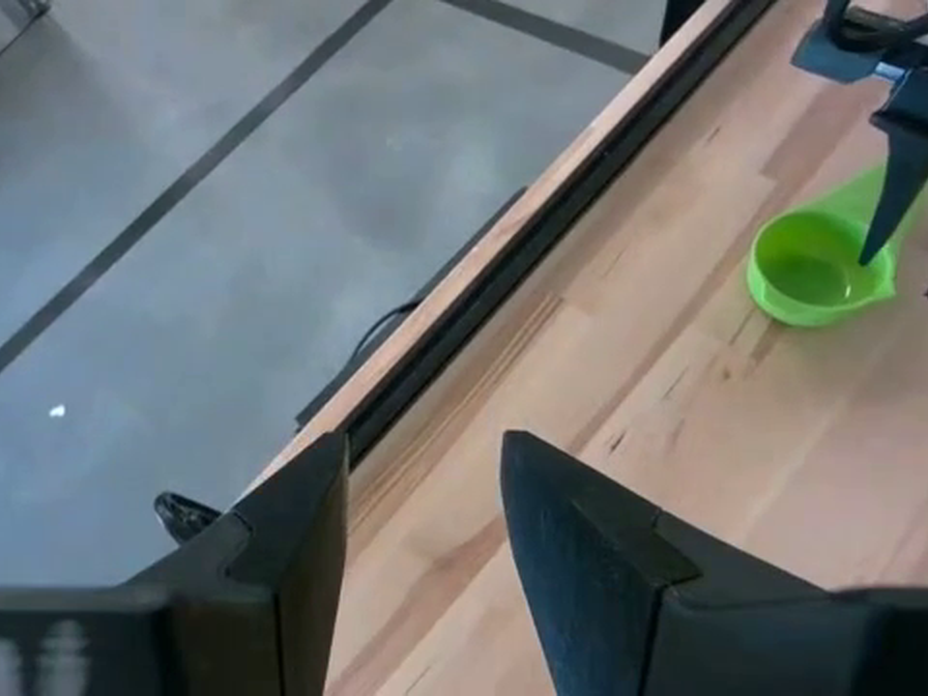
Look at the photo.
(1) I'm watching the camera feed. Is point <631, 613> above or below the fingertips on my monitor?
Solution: below
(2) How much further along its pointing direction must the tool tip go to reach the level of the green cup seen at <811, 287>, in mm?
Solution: 256 mm
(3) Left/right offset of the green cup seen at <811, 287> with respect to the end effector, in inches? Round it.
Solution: 10 in right
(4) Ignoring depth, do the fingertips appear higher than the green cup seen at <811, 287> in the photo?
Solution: no
